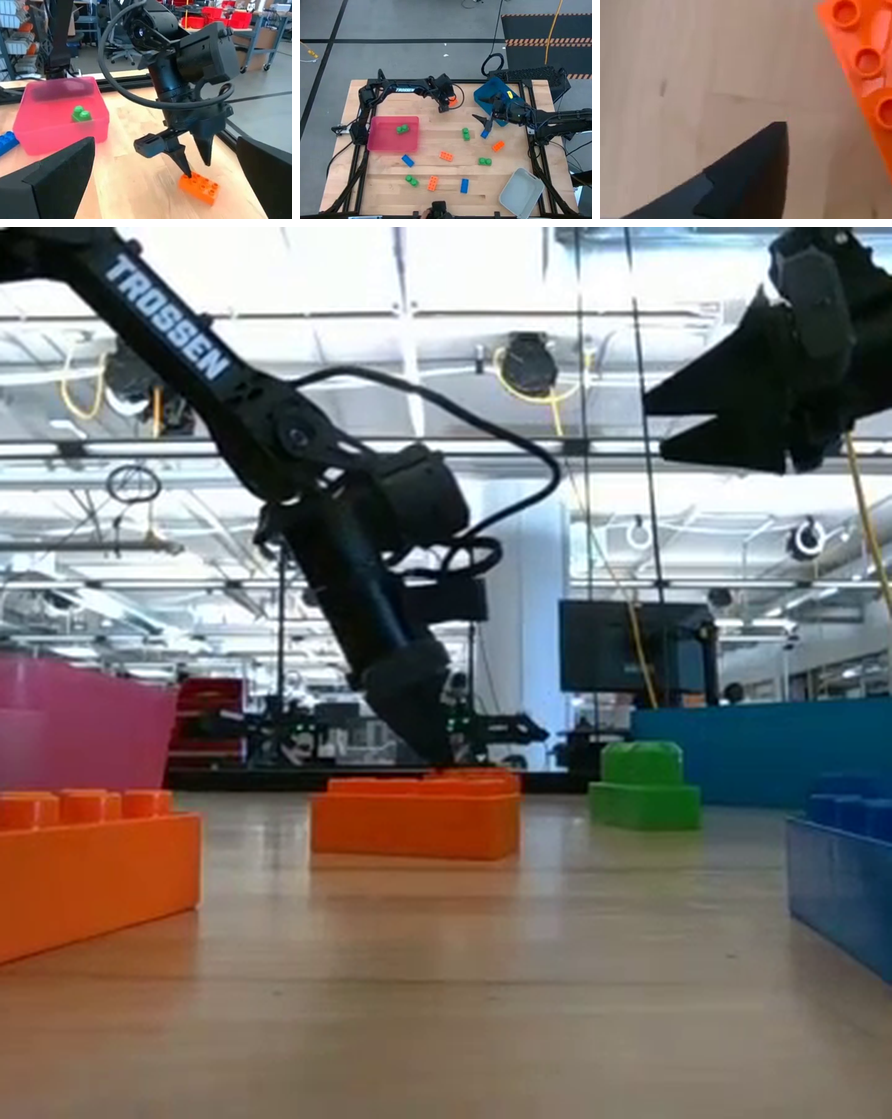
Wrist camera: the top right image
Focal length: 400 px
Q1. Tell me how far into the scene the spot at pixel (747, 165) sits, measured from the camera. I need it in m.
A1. Around 0.080 m

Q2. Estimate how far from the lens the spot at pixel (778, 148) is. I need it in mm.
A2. Around 91 mm

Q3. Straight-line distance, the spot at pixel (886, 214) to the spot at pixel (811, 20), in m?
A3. Around 0.069 m

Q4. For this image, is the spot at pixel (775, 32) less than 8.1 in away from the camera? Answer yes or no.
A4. Yes

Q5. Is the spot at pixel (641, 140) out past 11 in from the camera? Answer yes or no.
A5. No

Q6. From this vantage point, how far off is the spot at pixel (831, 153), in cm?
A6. Around 12.8 cm

